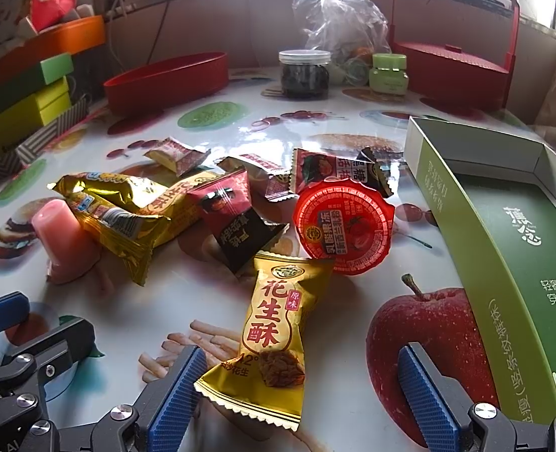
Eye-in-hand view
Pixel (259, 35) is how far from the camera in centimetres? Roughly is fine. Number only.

58

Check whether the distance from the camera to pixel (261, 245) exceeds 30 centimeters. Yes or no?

no

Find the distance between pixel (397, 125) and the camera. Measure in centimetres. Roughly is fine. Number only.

30

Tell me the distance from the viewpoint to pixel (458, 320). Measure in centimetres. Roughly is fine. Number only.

12

